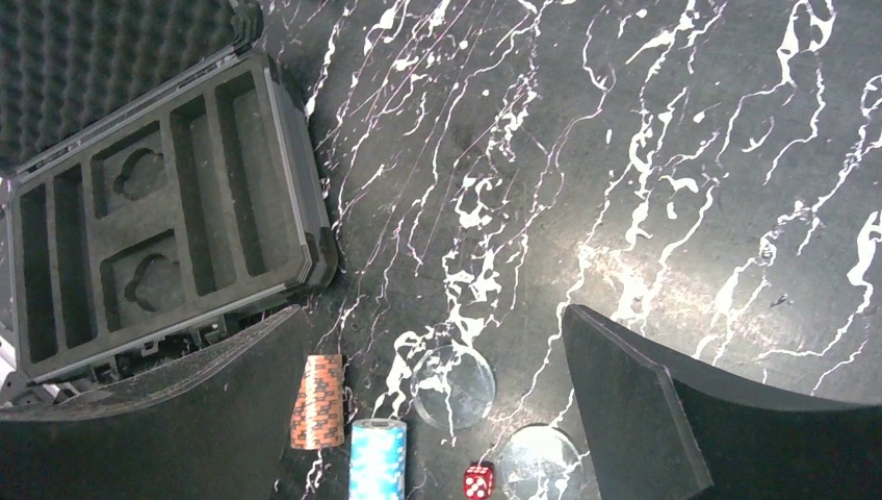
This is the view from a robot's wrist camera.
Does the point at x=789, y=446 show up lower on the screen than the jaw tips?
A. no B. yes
B
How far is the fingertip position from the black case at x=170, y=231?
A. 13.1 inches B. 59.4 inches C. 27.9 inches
A
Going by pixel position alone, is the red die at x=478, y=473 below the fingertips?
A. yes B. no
A
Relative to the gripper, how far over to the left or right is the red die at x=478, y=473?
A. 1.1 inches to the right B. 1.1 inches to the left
A
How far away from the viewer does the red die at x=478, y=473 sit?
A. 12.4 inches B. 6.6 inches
A
